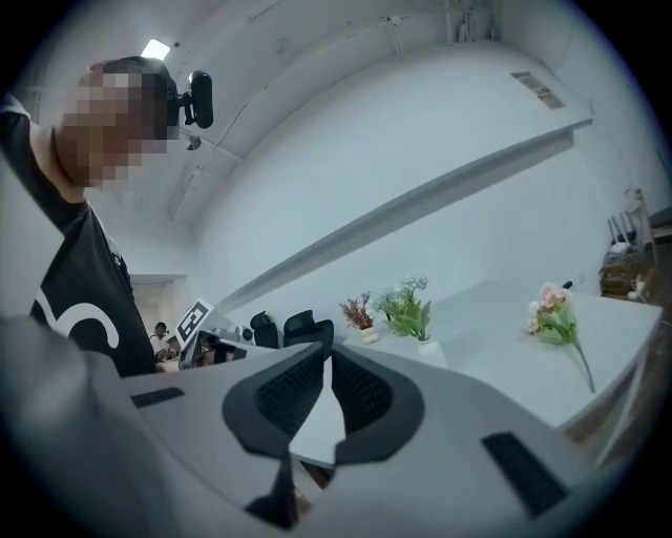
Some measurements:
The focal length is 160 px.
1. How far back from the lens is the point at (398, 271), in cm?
About 103.4 cm from the camera.
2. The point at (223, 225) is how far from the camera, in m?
I'd say 1.799 m.
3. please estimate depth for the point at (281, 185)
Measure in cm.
I'd say 134.5 cm.
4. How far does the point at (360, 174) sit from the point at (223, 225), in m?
The distance is about 1.778 m.
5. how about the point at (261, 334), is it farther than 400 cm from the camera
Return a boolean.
false
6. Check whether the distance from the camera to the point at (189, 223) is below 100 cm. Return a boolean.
false
